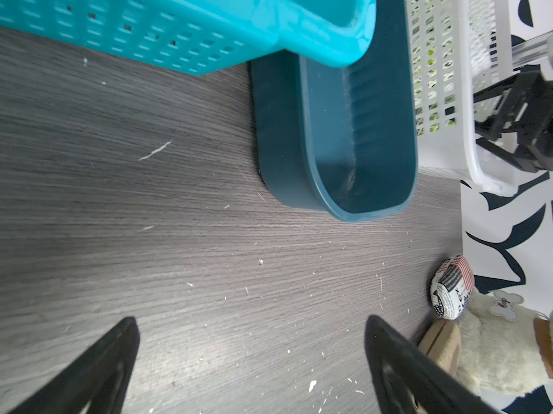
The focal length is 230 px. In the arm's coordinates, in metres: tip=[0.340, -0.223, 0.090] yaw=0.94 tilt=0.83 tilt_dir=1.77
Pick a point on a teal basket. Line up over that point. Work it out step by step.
Teal basket: at (196, 36)
Going straight down, the gripper lands at: (181, 290)
Offset right in the image ≈ -0.021 m (as if seen from straight overhead; perspective puts the point's pixel right of the landing spot)
Offset up in the image ≈ 0.120 m
Image right, in the arm's axes = (cos(yaw), sin(yaw)) = (cos(0.94), sin(0.94)) = (0.590, 0.808)
Image up, in the arm's axes = (-sin(yaw), cos(yaw)) = (-0.808, 0.590)
Move = offset right * image right + offset up * image up = -0.021 * (0.590, 0.808) + 0.120 * (-0.808, 0.590) = (-0.109, 0.054) m
New position = tip + move = (0.340, -0.223) + (-0.109, 0.054) = (0.231, -0.169) m
Length of the move = sqrt((-0.109)^2 + 0.054^2) = 0.122 m
Already lined up (within 0.02 m)? 0.122 >= 0.02, so no
